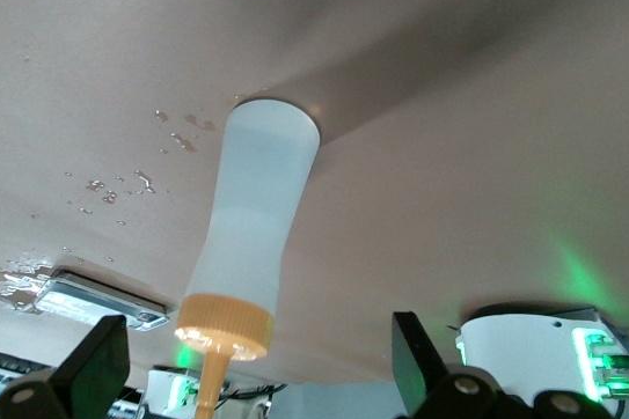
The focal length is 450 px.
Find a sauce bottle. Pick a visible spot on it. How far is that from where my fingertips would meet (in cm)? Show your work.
Where the fingertips would meet: at (261, 318), depth ≈ 16.4 cm
Sauce bottle: at (254, 223), depth ≈ 26.5 cm
Ahead = object depth - fingertip depth = 26.5 - 16.4 = 10.1 cm
Right of the fingertips ≈ -1.1 cm
Down from the fingertips ≈ -2.0 cm
Distance = sqrt(ahead^2 + right^2 + down^2) = sqrt(10.1^2 + (-1.1)^2 + (-2.0)^2) = 10.4 cm
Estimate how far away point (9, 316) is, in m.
1.092
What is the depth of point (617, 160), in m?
0.303
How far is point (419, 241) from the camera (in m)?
0.440
